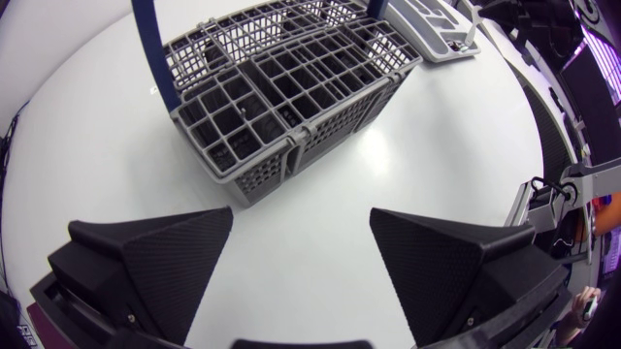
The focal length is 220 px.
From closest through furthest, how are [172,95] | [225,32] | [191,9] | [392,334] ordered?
[172,95] → [225,32] → [392,334] → [191,9]

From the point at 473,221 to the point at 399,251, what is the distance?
28.7cm

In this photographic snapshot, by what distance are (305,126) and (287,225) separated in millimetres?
127

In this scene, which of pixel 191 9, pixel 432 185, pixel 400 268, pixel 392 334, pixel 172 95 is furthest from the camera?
pixel 191 9

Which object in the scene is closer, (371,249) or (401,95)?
(371,249)

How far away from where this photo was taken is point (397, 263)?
3.08 inches

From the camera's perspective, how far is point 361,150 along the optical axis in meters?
0.270

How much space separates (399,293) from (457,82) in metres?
0.458

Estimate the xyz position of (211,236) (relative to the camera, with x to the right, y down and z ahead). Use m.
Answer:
(-0.038, 0.033, 0.082)

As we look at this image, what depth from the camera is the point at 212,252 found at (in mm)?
83

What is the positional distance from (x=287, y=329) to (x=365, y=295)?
0.309 ft

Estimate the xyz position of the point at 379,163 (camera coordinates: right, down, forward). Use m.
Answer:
(0.100, 0.007, 0.267)

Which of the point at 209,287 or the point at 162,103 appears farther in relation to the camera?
the point at 162,103

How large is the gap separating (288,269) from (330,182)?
109 millimetres

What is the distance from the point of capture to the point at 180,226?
62mm

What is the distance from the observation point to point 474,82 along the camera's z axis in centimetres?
37.5

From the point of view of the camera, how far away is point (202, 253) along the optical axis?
74 millimetres

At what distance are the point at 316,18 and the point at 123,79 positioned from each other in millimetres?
339

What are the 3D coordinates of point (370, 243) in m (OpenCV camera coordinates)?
(0.078, 0.098, 0.229)

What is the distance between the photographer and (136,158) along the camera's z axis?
23.1cm

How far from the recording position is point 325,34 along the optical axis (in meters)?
0.178

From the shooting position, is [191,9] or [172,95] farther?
[191,9]

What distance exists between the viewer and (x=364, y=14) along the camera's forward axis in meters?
0.197
